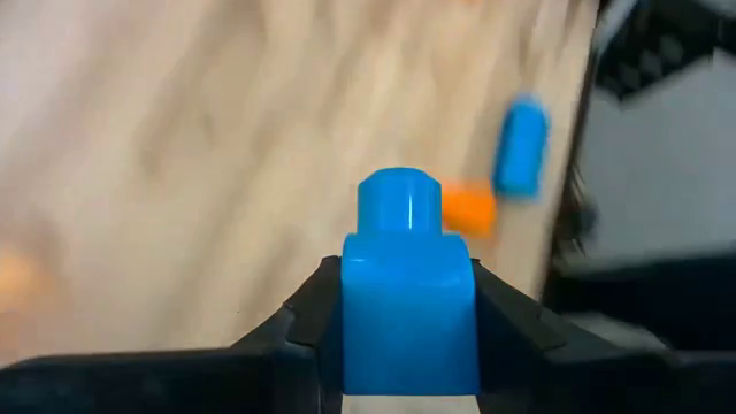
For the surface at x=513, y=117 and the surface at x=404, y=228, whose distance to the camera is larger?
surface at x=513, y=117

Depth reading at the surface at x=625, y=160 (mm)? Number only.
1430

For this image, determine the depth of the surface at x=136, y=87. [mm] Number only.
415

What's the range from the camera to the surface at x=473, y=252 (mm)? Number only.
457

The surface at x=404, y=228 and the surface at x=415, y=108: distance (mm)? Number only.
413

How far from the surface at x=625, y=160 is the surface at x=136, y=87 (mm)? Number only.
1609

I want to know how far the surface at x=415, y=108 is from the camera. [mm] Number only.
486

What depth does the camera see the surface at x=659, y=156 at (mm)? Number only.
1457

